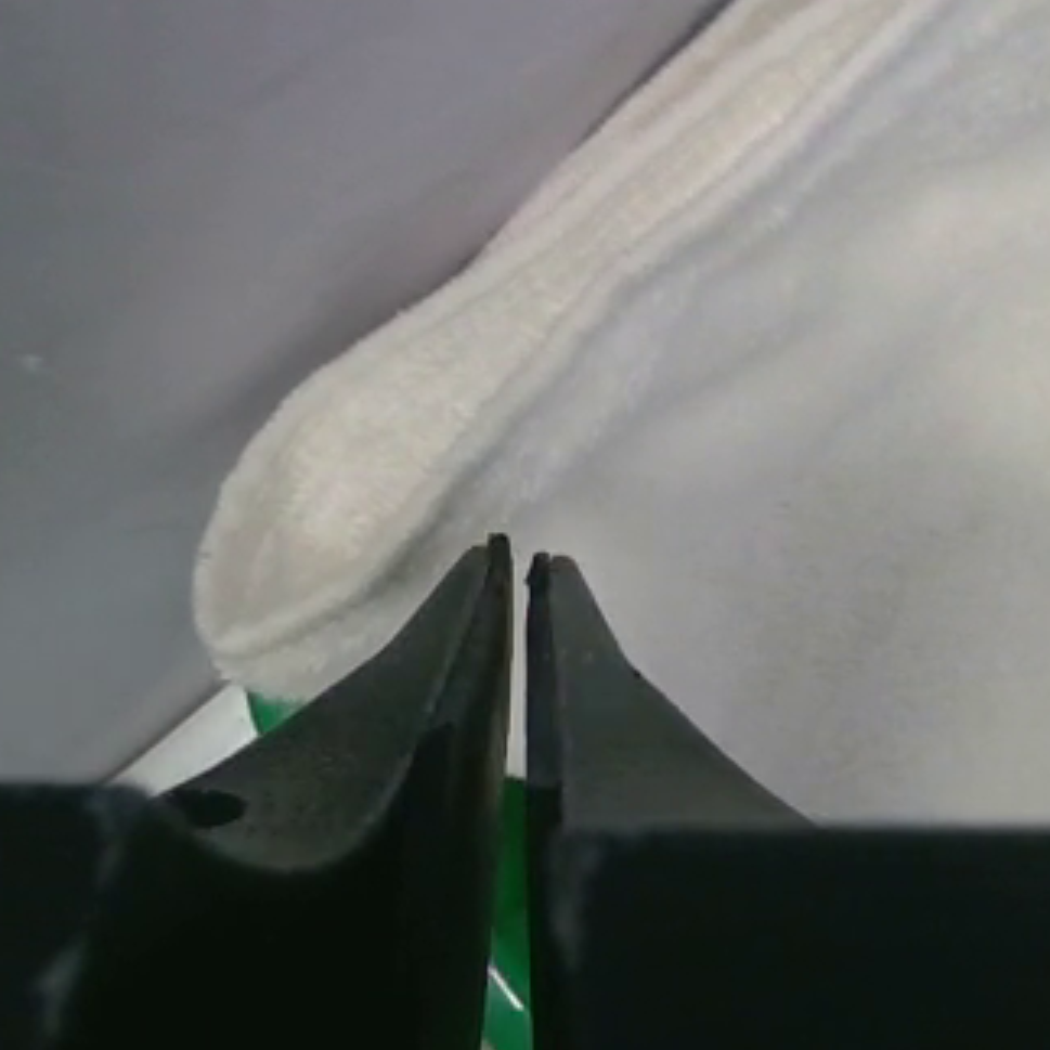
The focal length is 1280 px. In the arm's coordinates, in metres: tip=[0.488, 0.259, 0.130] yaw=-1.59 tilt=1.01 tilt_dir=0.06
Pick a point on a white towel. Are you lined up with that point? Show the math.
White towel: at (1048, 378)
Where the gripper would land, going straight down: (578, 581)
Offset right in the picture ≈ 0.070 m
Offset up in the picture ≈ 0.031 m
Picture right, in the arm's axes = (cos(yaw), sin(yaw)) = (cos(-1.59), sin(-1.59)) = (-0.019, -1.000)
Picture up, in the arm's axes = (-sin(yaw), cos(yaw)) = (1.000, -0.019)
Move = offset right × picture right + offset up × picture up = 0.070 × (-0.019, -1.000) + 0.031 × (1.000, -0.019) = (0.030, -0.071) m
Target = tip + move = (0.488, 0.259) + (0.030, -0.071) = (0.518, 0.188) m
Length of the move = √(0.030² + (-0.071)²) = 0.077 m
Lined up (within 0.02 m)? 0.077 ≥ 0.02, so no
